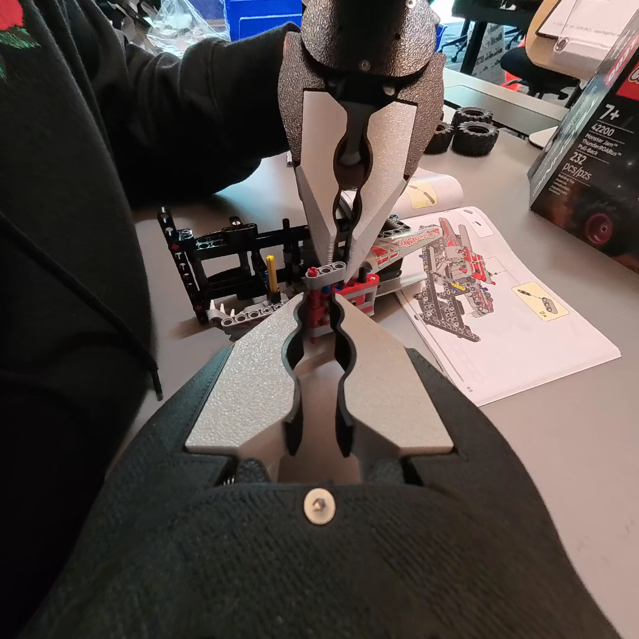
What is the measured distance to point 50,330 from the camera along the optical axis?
5.20 inches

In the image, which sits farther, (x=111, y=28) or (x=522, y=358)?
(x=111, y=28)

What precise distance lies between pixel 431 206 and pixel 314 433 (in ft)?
0.85

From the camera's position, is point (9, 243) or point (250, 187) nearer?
point (9, 243)

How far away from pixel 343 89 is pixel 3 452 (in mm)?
239

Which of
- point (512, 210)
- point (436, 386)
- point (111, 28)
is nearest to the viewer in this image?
point (436, 386)

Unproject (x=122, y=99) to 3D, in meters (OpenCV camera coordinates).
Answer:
(-0.175, -0.195, 0.238)

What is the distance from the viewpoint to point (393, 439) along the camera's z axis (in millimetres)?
65

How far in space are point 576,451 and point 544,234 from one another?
21.7cm

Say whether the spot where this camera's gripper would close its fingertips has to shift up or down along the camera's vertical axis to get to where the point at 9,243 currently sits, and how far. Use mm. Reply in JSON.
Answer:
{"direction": "up", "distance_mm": 19}

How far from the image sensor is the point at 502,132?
0.42 m

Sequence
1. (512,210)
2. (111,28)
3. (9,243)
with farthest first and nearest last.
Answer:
(512,210)
(111,28)
(9,243)

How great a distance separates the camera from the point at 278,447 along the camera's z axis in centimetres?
7.1

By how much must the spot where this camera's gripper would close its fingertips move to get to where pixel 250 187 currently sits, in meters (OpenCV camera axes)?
(-0.087, -0.150, 0.182)

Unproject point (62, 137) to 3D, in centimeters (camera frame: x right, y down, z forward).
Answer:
(-14.0, -9.9, 14.6)

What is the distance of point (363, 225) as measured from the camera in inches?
5.72

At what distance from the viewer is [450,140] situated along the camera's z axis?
412mm

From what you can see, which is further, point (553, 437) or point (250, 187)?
point (250, 187)

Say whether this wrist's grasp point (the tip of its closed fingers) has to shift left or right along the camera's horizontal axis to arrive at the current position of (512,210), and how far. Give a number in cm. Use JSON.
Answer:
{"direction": "right", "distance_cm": 21.5}

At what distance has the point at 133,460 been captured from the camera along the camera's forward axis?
0.06 metres

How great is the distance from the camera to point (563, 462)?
15.2cm

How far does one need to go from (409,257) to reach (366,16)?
158 mm

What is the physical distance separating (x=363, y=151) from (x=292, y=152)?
42 millimetres

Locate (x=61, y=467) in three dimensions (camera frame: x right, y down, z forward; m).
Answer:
(-0.126, 0.072, 0.130)

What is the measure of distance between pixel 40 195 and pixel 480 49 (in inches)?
117.26

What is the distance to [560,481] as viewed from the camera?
147 millimetres

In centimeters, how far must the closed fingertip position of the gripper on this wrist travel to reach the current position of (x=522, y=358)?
15.6
